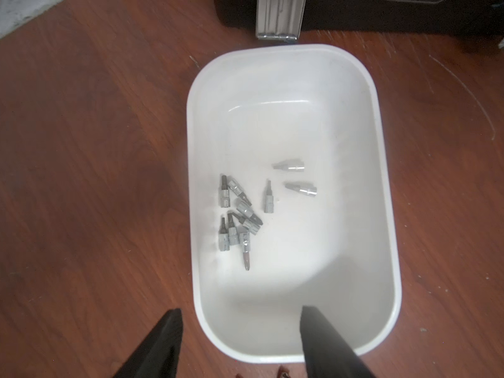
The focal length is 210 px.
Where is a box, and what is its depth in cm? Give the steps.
Location: (384, 196)
Edge pixels: (189, 211), (391, 197)
Size in the image = sqrt((391 - 189)^2 + (211 - 197)^2) = 202 px
Physical size ≈ 18.3 cm
Distance = focal length * physical size / size in the image = 210 * 18.3 / 202 = 19.0 cm
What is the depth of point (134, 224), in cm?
25.0
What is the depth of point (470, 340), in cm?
22.0
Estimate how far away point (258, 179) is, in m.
0.244
